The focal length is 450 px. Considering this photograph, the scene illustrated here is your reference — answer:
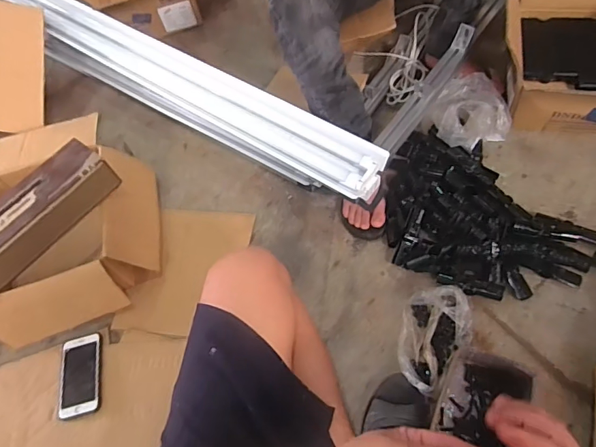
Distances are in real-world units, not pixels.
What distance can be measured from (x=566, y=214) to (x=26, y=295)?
1158 mm

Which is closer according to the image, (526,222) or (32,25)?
(526,222)

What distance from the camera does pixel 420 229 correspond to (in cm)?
94.2

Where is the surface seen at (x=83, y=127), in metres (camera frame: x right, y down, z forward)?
(-0.516, -0.233, 1.124)

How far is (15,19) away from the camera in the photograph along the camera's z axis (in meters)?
1.106

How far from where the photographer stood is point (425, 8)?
1301 mm

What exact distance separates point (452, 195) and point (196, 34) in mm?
972

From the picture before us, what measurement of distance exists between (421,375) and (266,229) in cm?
46.2

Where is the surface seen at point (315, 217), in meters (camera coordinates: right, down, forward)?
(0.041, -0.015, 1.046)

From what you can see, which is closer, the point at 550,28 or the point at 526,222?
the point at 526,222

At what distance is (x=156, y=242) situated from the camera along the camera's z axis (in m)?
1.037

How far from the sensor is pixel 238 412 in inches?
20.64

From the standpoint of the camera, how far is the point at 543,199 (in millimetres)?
971

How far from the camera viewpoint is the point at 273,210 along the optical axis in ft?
3.530

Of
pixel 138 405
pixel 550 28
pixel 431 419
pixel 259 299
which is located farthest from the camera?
pixel 550 28

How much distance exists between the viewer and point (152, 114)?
1285 millimetres

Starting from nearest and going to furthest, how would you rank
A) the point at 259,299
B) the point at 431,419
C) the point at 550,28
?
the point at 259,299 → the point at 431,419 → the point at 550,28

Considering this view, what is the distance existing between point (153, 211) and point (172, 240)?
8.6 cm

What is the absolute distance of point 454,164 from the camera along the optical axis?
1.017m

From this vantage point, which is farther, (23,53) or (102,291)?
(23,53)

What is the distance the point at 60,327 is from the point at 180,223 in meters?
0.325

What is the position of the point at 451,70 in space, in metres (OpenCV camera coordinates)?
(0.367, -0.364, 1.045)

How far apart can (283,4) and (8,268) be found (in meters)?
0.713
